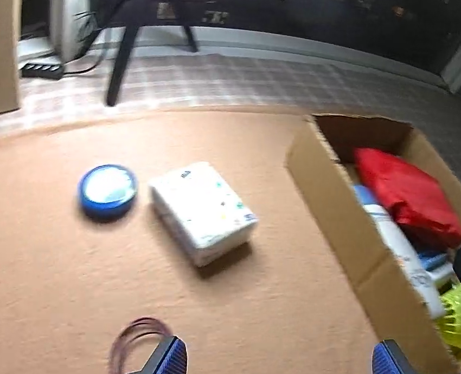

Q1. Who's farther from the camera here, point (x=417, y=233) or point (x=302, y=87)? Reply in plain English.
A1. Between point (x=417, y=233) and point (x=302, y=87), the object deeper in the scene is point (x=302, y=87).

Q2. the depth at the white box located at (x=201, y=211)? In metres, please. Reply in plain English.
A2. The white box located at (x=201, y=211) has a depth from the camera of 0.234 m.

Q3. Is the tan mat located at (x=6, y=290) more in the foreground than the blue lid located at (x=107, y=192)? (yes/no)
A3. Yes

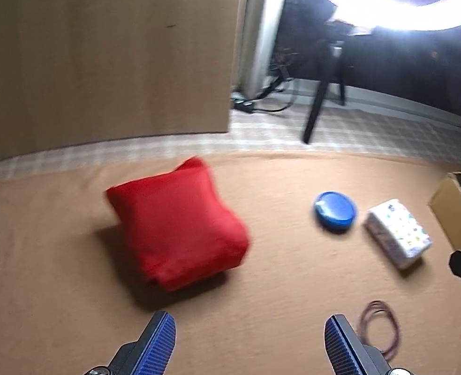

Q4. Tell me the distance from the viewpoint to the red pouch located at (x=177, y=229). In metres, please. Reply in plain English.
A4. The camera sees the red pouch located at (x=177, y=229) at a depth of 0.217 m.

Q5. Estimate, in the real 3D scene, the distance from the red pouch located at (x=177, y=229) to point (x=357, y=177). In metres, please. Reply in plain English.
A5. distance from the red pouch located at (x=177, y=229) to point (x=357, y=177) is roughly 0.251 m

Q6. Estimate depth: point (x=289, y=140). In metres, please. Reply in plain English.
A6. The camera is separated from point (x=289, y=140) by 0.393 m.

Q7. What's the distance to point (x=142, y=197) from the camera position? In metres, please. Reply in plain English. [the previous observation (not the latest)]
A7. Point (x=142, y=197) sits 0.265 m from the camera.

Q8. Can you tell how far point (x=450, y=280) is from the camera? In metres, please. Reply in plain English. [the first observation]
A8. Seen from the camera, point (x=450, y=280) lies at a depth of 0.240 m.

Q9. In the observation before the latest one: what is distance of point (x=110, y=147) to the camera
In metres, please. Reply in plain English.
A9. Point (x=110, y=147) appears at a camera distance of 0.294 m.

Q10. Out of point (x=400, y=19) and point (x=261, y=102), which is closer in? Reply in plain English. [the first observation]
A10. For point (x=400, y=19) versus point (x=261, y=102), closer to the camera is point (x=261, y=102).

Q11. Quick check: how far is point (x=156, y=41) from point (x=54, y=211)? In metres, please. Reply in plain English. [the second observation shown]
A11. Point (x=54, y=211) lies at a distance from point (x=156, y=41) of about 0.211 m.

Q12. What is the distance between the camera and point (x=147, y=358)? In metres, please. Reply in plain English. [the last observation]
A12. Relative to the camera, point (x=147, y=358) sits at a depth of 0.075 m.

